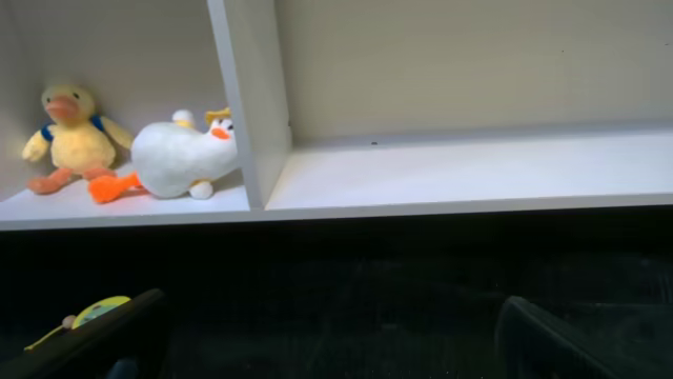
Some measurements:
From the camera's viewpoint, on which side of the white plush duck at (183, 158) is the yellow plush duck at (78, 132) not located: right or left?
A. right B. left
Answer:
A
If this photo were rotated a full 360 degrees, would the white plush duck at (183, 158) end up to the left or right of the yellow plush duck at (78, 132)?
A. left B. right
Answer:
B
